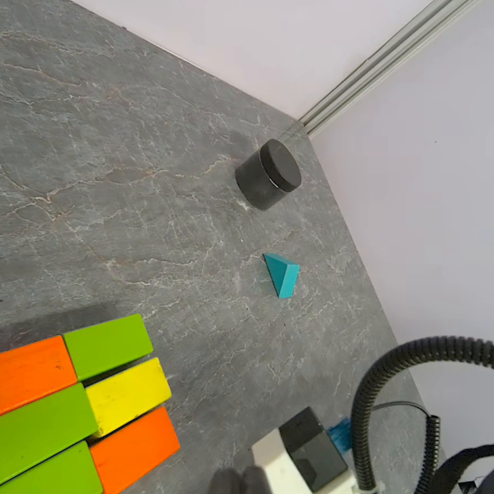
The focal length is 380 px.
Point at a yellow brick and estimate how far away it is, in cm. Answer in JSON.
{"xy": [131, 393], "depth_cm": 25.4}
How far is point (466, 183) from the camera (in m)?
0.653
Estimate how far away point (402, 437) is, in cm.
55.1
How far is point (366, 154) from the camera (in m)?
0.752
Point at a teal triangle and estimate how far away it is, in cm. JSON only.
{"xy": [282, 269], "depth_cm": 47.0}
